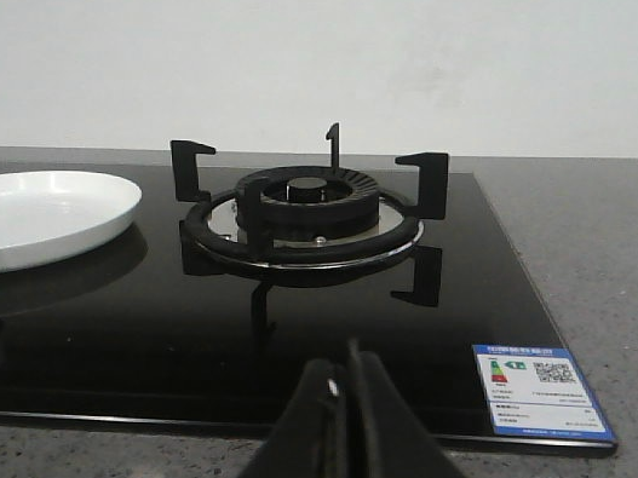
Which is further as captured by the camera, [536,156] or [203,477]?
[536,156]

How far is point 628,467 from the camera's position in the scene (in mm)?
229

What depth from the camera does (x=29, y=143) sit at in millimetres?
764

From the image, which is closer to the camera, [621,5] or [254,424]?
[254,424]

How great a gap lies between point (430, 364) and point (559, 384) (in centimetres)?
5.8

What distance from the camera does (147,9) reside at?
69.1cm

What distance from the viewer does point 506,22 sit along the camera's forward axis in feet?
2.187

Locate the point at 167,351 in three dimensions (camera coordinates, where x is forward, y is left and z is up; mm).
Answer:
(300, 75, -56)

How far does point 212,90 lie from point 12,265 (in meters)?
0.405

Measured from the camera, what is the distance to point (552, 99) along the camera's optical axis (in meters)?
0.696

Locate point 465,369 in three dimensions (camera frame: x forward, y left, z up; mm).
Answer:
(279, -69, -61)

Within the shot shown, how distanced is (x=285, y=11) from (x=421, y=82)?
0.177 metres

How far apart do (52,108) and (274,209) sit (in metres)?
0.465

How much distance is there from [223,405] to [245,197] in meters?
0.180

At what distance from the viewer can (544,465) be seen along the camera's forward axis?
0.231m

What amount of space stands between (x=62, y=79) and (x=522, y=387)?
0.664m

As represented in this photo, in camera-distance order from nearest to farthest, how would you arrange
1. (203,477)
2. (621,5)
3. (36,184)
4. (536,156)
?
(203,477) → (36,184) → (621,5) → (536,156)

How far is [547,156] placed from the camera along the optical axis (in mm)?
722

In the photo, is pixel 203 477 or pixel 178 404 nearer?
pixel 203 477

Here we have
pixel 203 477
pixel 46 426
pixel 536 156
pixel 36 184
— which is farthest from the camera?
pixel 536 156

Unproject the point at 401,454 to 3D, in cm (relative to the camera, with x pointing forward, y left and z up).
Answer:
(7.8, -1.1, -2.8)

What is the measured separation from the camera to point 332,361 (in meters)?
0.289

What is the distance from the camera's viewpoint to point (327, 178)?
19.21 inches
